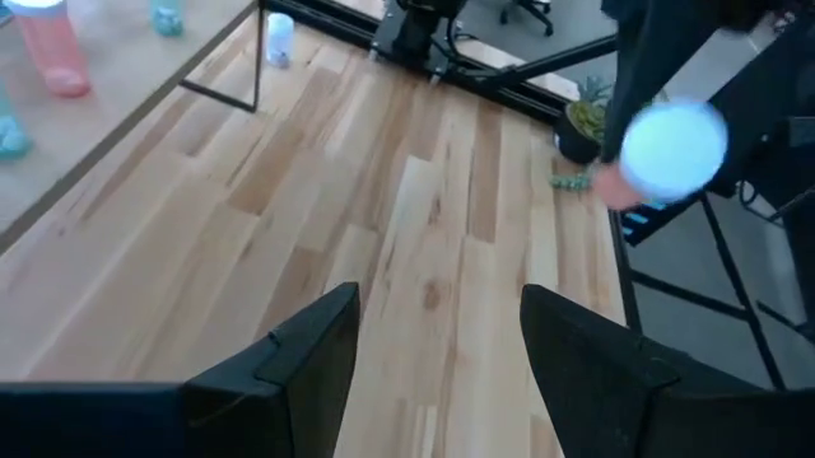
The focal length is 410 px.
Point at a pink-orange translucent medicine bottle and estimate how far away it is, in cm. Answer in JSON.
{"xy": [64, 65], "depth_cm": 25.0}
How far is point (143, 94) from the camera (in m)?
0.285
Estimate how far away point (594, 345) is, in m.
0.072
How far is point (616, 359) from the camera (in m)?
0.066
